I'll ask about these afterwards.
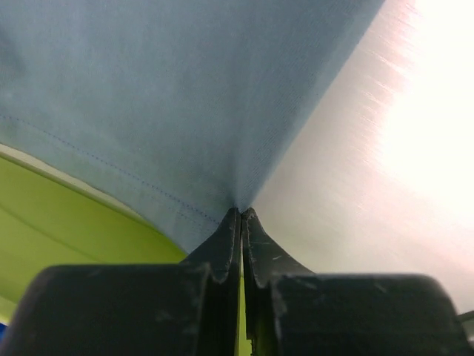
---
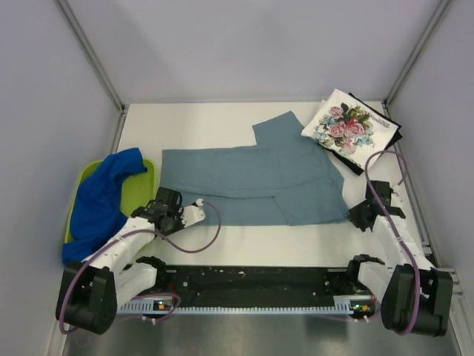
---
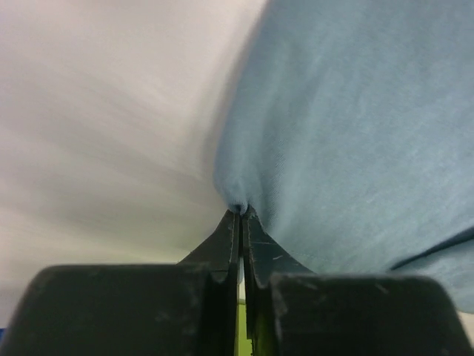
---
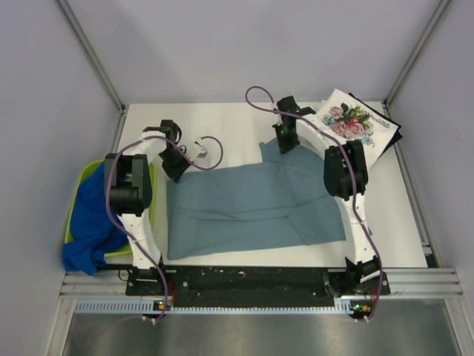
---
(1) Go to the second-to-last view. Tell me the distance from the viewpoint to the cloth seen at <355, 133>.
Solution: 4.8 in from the camera.
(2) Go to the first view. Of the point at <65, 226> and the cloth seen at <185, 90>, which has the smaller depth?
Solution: Should be the cloth seen at <185, 90>.
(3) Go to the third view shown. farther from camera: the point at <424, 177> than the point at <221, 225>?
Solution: Yep.
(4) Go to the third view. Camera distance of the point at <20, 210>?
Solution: Around 5.5 in.
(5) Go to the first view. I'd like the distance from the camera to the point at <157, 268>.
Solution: It's roughly 1.3 in from the lens.
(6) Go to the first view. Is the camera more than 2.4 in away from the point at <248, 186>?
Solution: Yep.
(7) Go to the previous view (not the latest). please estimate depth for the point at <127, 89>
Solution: I'd say 4.1 in.
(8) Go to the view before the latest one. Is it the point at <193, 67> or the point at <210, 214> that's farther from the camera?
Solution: That's the point at <210, 214>.
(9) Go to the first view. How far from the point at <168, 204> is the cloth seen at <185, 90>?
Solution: Straight line: 2.7 in.
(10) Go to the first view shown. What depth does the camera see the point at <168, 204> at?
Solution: The depth is 6.5 in.
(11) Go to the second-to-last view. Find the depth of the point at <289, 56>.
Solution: I'd estimate 4.0 in.
